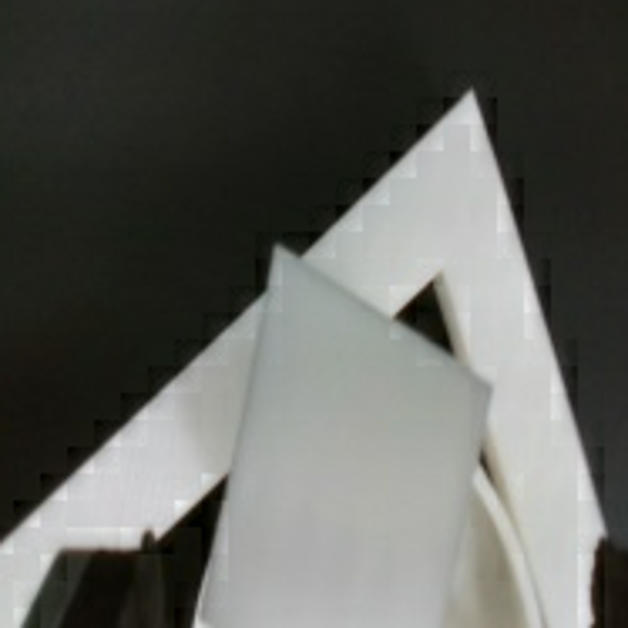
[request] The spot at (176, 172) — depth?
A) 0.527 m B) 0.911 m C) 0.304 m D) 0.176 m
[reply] D
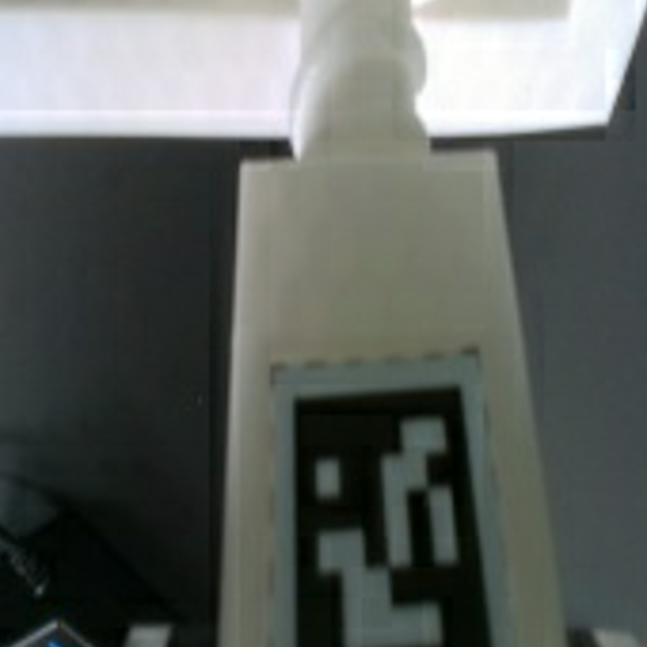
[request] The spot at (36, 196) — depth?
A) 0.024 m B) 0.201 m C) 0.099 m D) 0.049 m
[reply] B
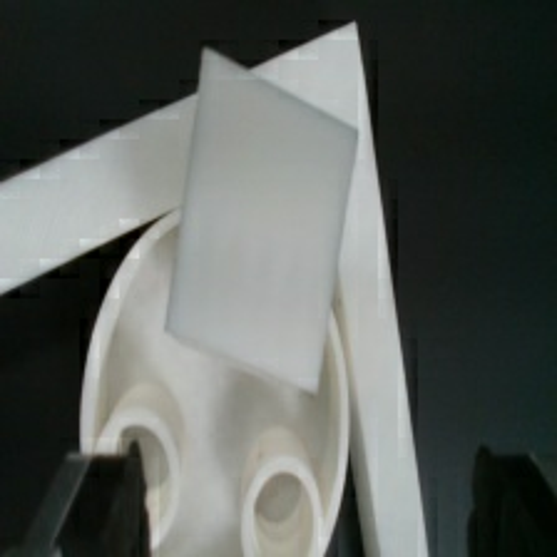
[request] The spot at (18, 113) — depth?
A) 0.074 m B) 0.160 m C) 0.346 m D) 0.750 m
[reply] B
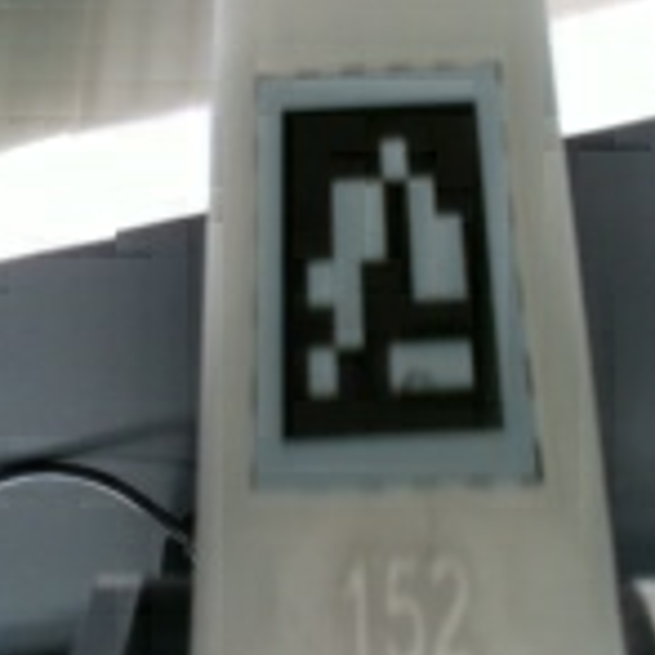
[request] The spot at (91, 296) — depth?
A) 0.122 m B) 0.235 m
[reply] B
